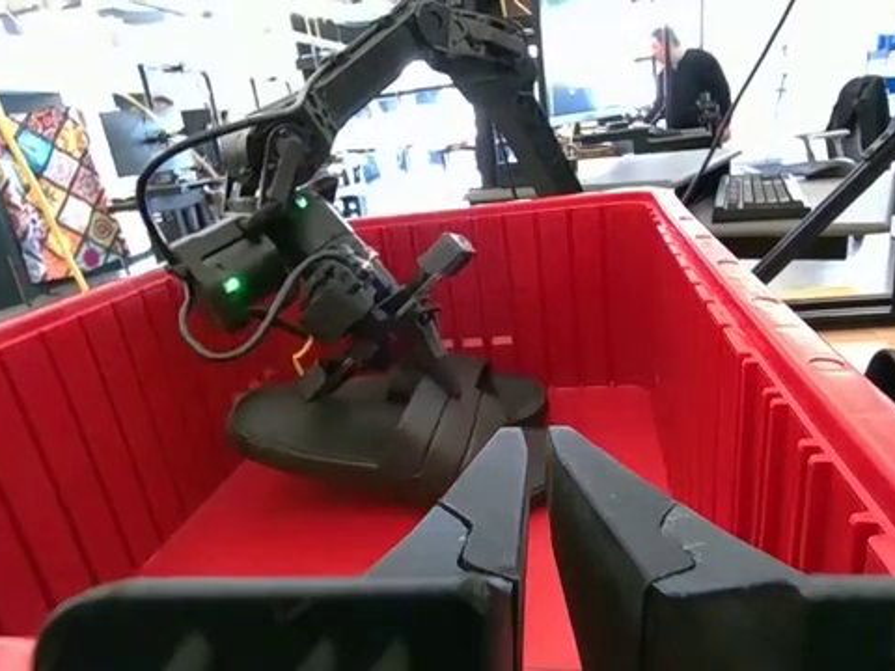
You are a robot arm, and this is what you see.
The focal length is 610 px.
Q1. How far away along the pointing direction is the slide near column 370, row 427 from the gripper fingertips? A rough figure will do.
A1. Looks like 13in.

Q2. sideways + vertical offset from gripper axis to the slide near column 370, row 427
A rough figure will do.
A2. Move 4in to the left and 7in down.

